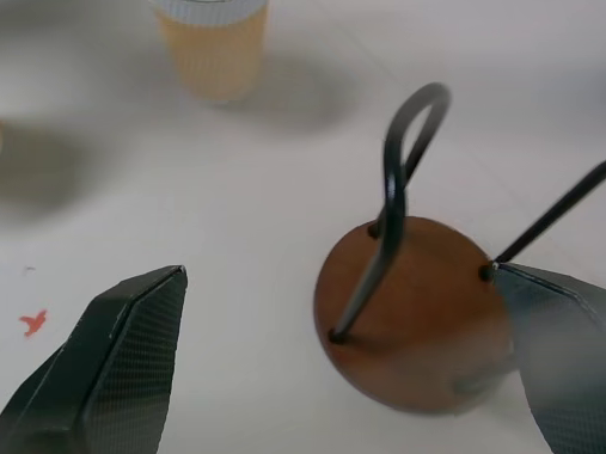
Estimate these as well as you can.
Need depth of the holder located at (414, 326) from the camera. No need to be exact.
=> Approximately 24 cm
does the point at (593, 300) exceed 3 cm in distance from the camera
Yes or no?
=> Yes
The point at (73, 197) or the point at (402, 428): which one is farther away from the camera?
=> The point at (73, 197)
Estimate the distance from the camera to the point at (322, 108). No need to be exact.
=> Approximately 31 cm
